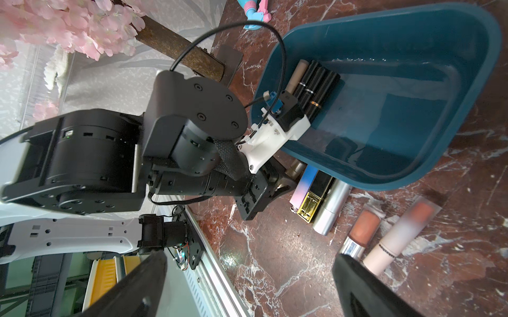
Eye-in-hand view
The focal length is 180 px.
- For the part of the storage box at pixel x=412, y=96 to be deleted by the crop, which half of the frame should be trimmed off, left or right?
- right
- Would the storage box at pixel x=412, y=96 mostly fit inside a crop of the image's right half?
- yes
